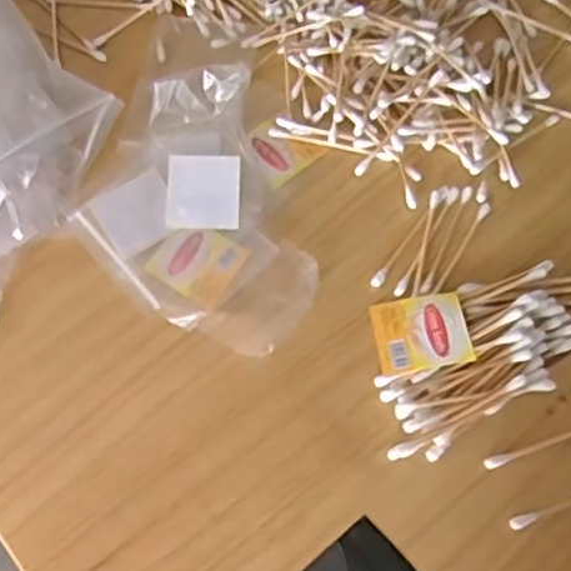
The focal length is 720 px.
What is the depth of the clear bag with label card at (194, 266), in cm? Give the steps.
Opposite edges: (99, 189), (294, 328)
Actual size ≈ 12.5 cm
Size in pixels = √((294 − 99)² + (328 − 189)²) = 239 px
Depth = focal length × actual size ÷ size in pixels = 720 × 12.5 ÷ 239 = 37.7 cm
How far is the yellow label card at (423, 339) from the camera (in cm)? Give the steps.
Opposite edges: (375, 343), (467, 325)
Actual size ≈ 4.6 cm
Size in pixels = √((467 − 375)² + (343 − 325)²) = 94 px
Depth = focal length × actual size ÷ size in pixels = 720 × 4.6 ÷ 94 = 35.2 cm
